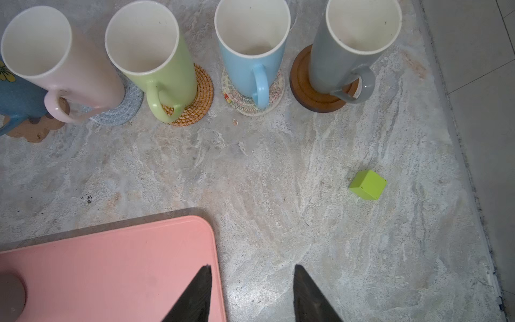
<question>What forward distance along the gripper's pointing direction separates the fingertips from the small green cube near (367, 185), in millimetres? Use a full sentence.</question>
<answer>The approach depth from the fingertips to the small green cube near (367, 185) is about 158 millimetres.</answer>
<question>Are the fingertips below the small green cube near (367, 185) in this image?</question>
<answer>Yes.</answer>
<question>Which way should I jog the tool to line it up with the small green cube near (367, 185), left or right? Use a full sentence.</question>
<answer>The side of the gripper that the small green cube near (367, 185) is on is the right.</answer>
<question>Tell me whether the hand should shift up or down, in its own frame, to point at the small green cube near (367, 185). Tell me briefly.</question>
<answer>Go down.</answer>
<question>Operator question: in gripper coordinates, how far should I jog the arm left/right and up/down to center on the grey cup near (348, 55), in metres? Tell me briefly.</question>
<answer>Shift 0.105 metres to the right and 0.104 metres up.</answer>
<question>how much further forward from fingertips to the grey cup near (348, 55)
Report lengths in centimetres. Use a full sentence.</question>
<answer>The axial distance from the jaws to the grey cup near (348, 55) is 16.5 centimetres.</answer>
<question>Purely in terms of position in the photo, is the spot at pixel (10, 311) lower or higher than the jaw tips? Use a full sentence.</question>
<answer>The spot at pixel (10, 311) is lower in the photo.</answer>
